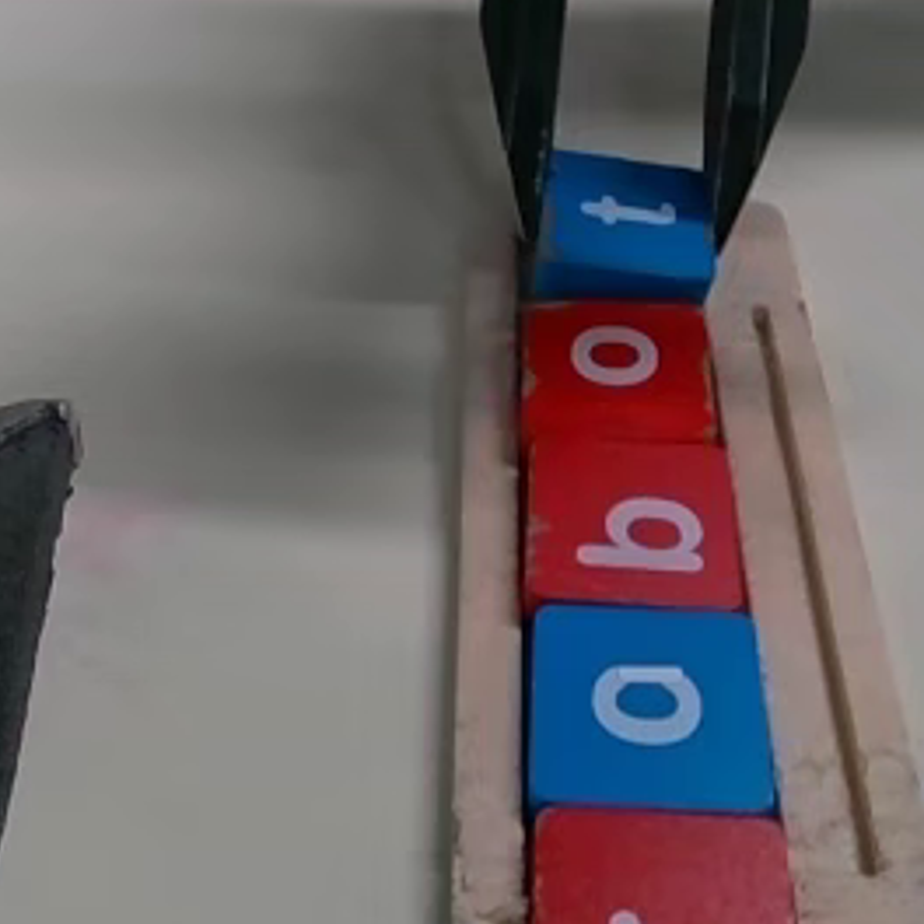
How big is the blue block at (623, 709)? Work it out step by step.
Real size ≈ 3.1 cm
Opposite edges: (531, 708), (765, 712)
Apparent size = √((765 − 531)² + (712 − 708)²) = 234 px
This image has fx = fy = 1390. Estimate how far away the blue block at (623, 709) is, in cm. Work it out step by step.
Depth = focal length × real size ÷ apparent size = 1390 × 3.1 ÷ 234 = 18.4 cm
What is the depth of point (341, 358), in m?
0.25
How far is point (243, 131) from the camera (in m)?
0.30
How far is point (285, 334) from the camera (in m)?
0.25
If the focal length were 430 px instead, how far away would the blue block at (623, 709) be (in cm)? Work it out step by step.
Depth = focal length × real size ÷ apparent size = 430 × 3.1 ÷ 234 = 5.7 cm
